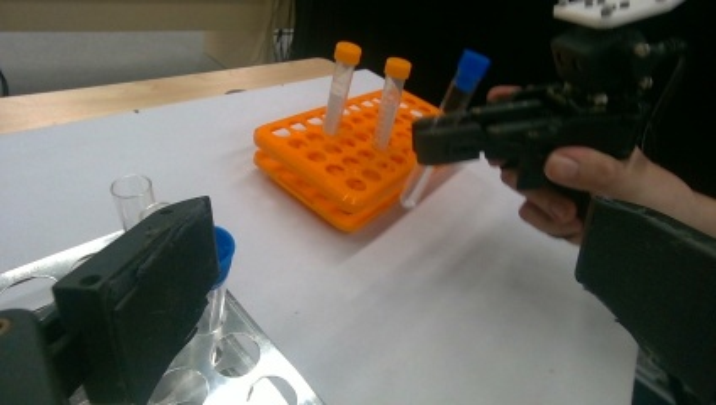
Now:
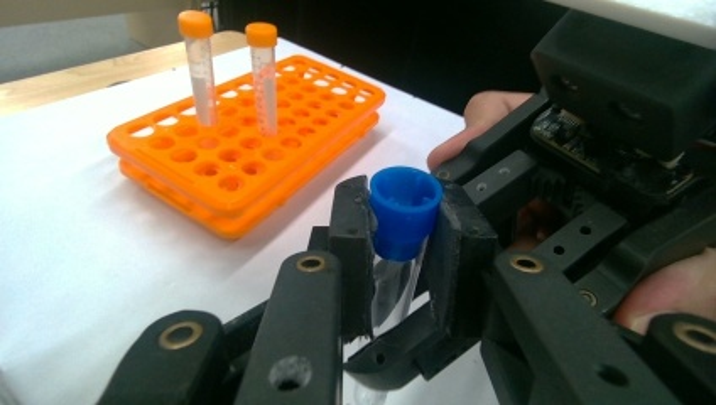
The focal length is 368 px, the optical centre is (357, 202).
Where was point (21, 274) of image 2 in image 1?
hidden
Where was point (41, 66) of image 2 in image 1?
[126, 68]
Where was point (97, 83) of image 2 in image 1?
[217, 88]
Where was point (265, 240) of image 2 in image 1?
[368, 238]
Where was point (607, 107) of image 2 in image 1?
moved
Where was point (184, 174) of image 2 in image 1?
[318, 171]
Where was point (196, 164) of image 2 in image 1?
[326, 164]
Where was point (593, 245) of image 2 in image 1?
moved
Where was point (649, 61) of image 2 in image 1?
moved
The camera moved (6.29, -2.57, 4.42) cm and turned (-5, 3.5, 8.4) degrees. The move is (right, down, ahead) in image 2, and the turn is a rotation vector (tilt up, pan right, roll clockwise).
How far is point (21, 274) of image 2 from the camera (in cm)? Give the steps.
Match in image 1: hidden, so can't triangulate
Depth by eye ≈ 22.7 cm
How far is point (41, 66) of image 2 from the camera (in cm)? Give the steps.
Match in image 1: (126, 68)
Lens distortion: small
Corrected for the turn = (126, 68) rotated by (5, -3.5, -8.4) degrees = (64, 64)
Parallax in x = 64 - 41 = 23 px
Pixels from centre = 64 - 357 = -293 px
Depth = (focal length * move right - pixels from centre * move ahead) / parallax = (368 * 6.29 - (-293) * 4.42) / 23 = (2314.72 - (-1295.06)) / 23 = 3609.78 / 23 = 156.9 cm
